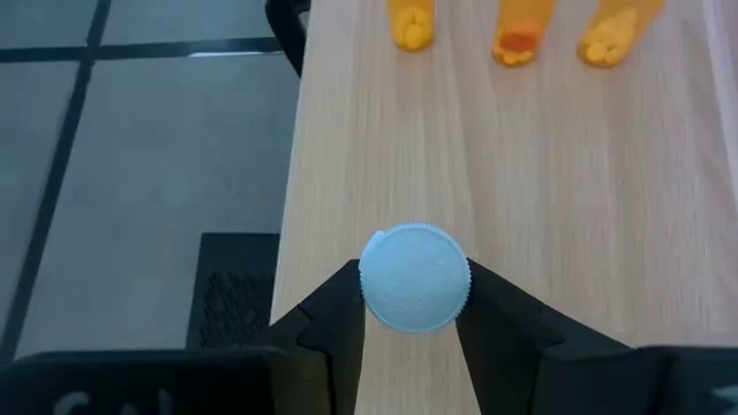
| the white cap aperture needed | 26 mm |
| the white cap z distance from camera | 89 mm |
